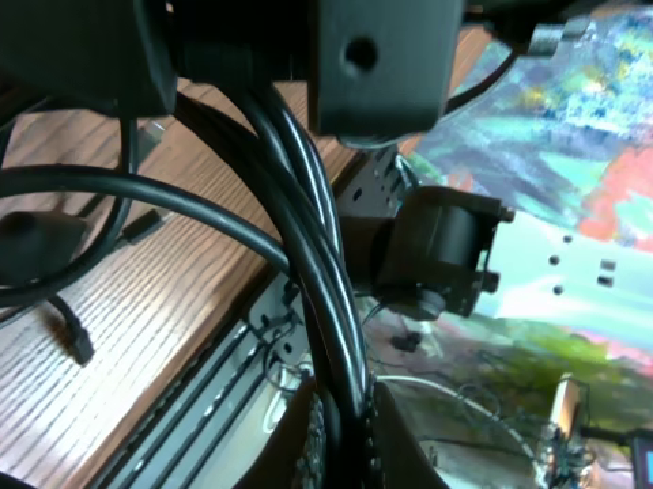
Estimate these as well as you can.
From the viewpoint of this photo, the spot at pixel (131, 272) is 286 millimetres away.
From the viewpoint of this photo, the spot at pixel (429, 266) is 272 millimetres away.
From the viewpoint of this photo, the spot at pixel (445, 247) is 274 millimetres away.
From the viewpoint of this photo, the spot at pixel (495, 156) is 903 millimetres away.
From the viewpoint of this photo, the spot at pixel (471, 268) is 272 millimetres away.
